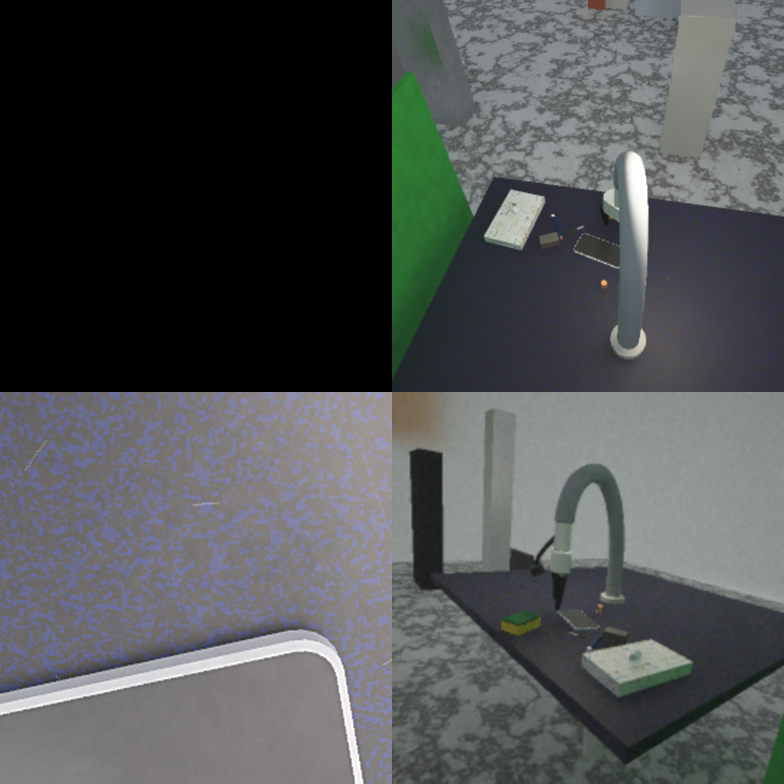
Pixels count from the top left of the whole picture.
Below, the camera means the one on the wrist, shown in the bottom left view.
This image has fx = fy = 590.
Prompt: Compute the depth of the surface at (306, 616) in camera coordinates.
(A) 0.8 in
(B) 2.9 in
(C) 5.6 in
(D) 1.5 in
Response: C

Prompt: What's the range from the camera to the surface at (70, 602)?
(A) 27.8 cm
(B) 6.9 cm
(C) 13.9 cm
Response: C

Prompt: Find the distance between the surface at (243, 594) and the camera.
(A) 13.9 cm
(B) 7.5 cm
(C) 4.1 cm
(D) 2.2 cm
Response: A

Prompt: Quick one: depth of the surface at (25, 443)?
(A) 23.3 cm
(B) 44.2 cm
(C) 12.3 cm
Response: C

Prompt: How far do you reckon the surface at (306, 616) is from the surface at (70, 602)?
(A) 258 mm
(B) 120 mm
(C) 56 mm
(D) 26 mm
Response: C

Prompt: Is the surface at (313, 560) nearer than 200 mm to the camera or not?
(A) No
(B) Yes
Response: B

